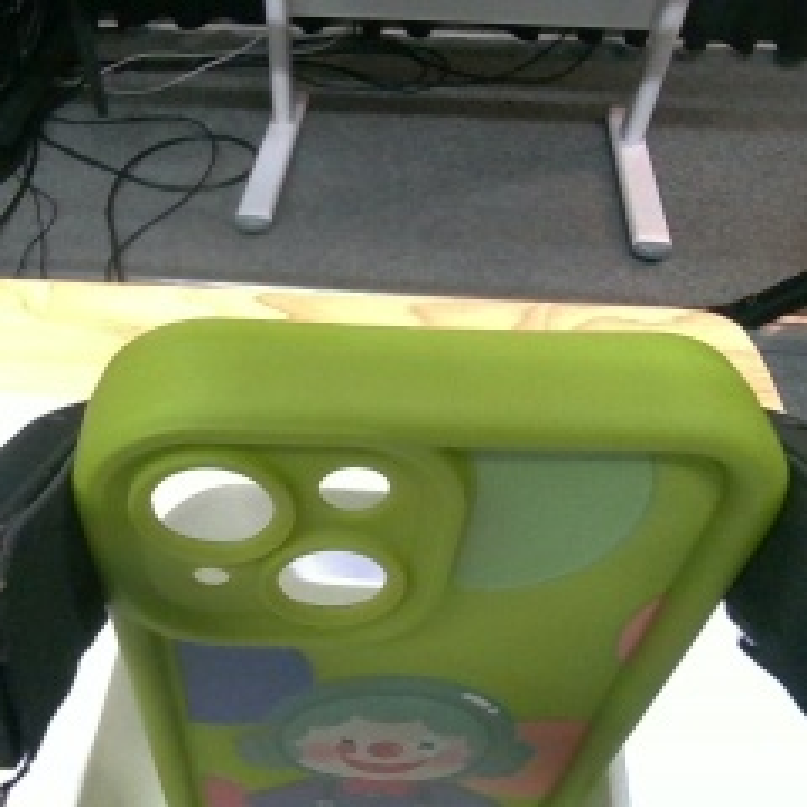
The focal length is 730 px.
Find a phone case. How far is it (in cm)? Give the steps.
Position in the image: (428, 526)
Endpoints: (99, 563), (741, 563)
Size in pixels = 741 - 99 = 642 px
Physical size ~ 7.1 cm
Distance from the camera = focal length * physical size / size in pixels = 730 * 7.1 / 642 = 8.1 cm
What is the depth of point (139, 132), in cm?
165.9
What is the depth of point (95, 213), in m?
1.474
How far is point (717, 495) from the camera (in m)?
0.076
